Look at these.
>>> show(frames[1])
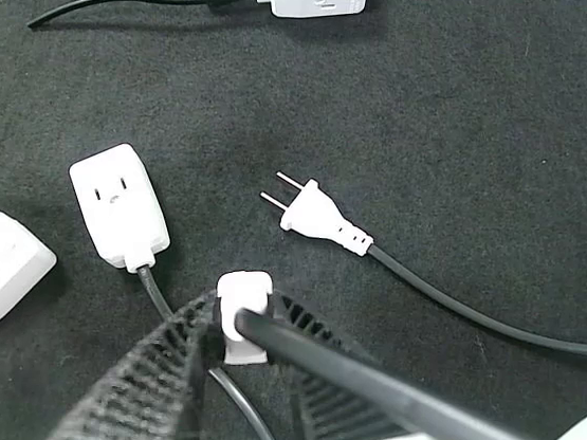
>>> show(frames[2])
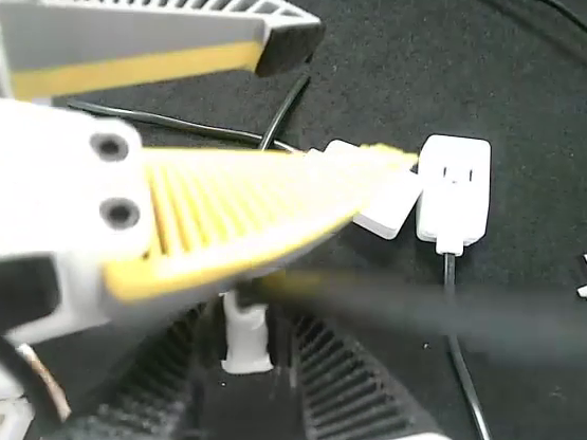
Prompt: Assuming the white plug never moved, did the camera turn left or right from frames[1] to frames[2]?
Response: Left.

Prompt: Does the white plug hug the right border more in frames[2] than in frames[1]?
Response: Yes.

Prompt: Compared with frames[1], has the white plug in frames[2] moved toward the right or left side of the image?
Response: Right.

